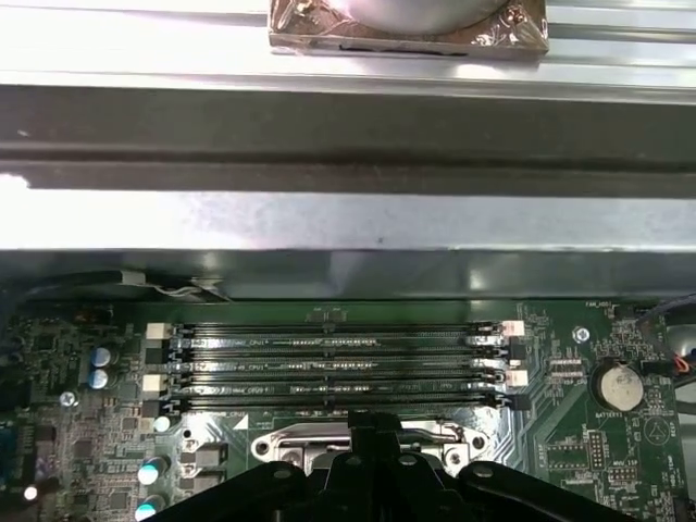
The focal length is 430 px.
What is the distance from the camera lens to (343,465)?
10.8 cm

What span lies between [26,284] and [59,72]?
0.478 feet

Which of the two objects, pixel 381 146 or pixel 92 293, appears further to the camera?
pixel 92 293

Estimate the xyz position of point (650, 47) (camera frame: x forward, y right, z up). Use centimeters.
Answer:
(25.3, 18.1, 13.1)

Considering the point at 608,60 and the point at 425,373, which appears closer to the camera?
the point at 425,373

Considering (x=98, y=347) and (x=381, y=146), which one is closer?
(x=381, y=146)

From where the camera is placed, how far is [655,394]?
7.89 inches

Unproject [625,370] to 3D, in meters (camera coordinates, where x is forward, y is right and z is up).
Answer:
(0.195, 0.128, -0.047)

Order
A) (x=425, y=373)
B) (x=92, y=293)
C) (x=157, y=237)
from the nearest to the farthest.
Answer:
(x=157, y=237), (x=92, y=293), (x=425, y=373)

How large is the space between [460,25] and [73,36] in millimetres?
209

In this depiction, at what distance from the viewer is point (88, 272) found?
0.14 m

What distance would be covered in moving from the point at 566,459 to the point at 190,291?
0.18 metres

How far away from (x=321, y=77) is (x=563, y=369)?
0.625ft

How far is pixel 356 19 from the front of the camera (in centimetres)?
23.7

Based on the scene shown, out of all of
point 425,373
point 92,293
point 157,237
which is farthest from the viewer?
point 425,373

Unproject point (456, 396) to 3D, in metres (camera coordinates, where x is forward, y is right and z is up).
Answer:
(0.192, 0.049, -0.058)

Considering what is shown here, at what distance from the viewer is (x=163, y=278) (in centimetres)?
15.2

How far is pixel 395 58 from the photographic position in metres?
0.24

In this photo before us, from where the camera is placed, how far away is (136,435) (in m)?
0.18

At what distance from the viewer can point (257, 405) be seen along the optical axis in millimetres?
188

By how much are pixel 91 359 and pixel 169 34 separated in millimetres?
172

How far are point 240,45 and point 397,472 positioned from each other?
223 mm

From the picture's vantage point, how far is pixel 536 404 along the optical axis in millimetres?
196
